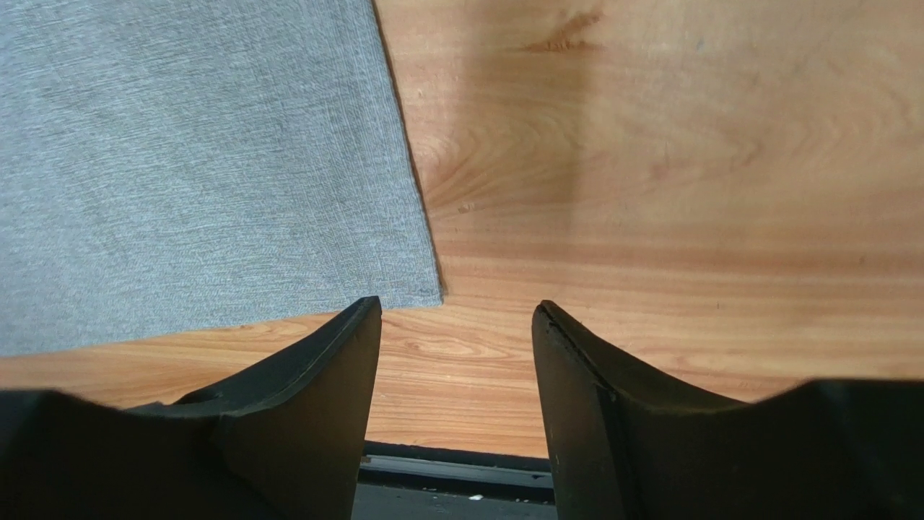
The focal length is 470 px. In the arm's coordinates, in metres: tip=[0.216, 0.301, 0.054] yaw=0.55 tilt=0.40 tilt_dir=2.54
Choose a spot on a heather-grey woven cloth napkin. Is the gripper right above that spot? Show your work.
Heather-grey woven cloth napkin: pixel (210, 197)
Where the gripper would land: (472, 250)
Gap right in the picture ≈ -0.112 m
Gap up in the picture ≈ 0.017 m
Picture right, in the arm's axes = (cos(yaw), sin(yaw)) = (cos(0.55), sin(0.55)) = (0.853, 0.523)
Picture up, in the arm's axes = (-sin(yaw), cos(yaw)) = (-0.523, 0.853)
Move = gap right × picture right + gap up × picture up = -0.112 × (0.853, 0.523) + 0.017 × (-0.523, 0.853) = (-0.104, -0.044) m
Target = tip + move = (0.216, 0.301) + (-0.104, -0.044) = (0.112, 0.257) m
Length of the move = √((-0.104)² + (-0.044)²) = 0.113 m
Lined up (within 0.02 m)? 0.113 ≥ 0.02, so no
